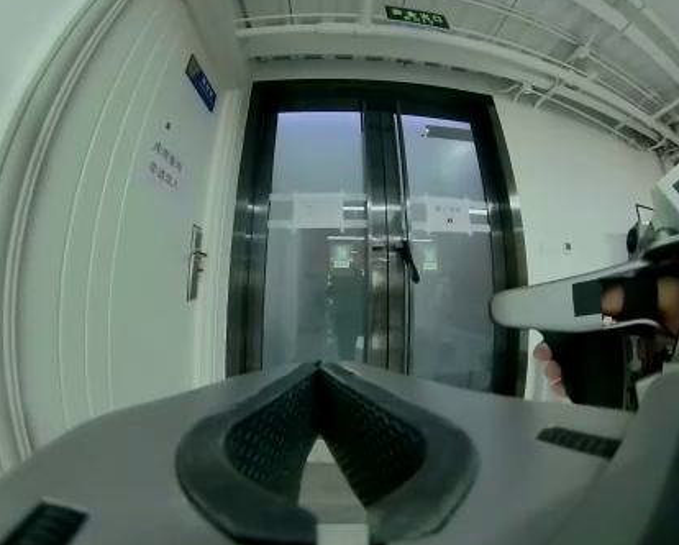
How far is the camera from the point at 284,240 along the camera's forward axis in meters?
1.491

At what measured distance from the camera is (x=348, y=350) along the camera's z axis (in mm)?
1471

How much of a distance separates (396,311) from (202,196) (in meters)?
1.230

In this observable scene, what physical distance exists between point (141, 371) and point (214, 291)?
20.06 inches

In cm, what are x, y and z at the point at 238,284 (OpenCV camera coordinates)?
(-58.5, 8.1, 137.5)

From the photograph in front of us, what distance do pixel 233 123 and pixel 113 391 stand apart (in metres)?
1.326

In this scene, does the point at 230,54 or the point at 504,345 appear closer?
the point at 230,54

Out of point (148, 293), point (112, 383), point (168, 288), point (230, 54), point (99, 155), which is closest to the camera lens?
point (99, 155)

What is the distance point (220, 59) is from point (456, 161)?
1636 millimetres

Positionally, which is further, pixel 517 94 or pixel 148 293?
pixel 517 94

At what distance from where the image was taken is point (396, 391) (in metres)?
0.077

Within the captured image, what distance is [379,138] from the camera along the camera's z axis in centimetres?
154.7

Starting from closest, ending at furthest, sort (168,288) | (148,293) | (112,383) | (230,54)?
(112,383), (148,293), (168,288), (230,54)

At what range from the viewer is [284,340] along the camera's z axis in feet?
4.779

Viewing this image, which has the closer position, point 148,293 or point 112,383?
point 112,383

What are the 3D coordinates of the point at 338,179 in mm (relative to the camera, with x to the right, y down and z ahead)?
(1, -601, 1533)

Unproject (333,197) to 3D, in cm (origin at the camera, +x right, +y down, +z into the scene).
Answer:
(-3.2, -47.4, 152.3)

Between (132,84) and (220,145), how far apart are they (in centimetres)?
64.5

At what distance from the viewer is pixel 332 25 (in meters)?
1.017

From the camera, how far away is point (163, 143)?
26.09 inches

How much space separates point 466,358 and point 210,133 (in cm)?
197.7

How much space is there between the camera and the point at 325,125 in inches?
61.29

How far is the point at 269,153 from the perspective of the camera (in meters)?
1.514
